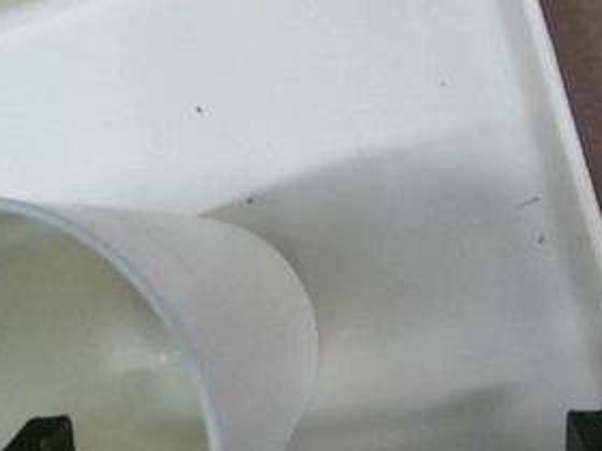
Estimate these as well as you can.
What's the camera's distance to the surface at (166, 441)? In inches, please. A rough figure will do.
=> About 8 inches
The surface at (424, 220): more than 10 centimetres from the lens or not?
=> Yes
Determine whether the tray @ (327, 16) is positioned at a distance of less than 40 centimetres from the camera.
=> Yes
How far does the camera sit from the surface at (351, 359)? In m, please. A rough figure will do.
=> About 0.20 metres
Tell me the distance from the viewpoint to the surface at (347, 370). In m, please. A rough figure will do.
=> About 0.20 metres
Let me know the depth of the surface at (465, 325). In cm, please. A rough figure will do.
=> About 19 centimetres
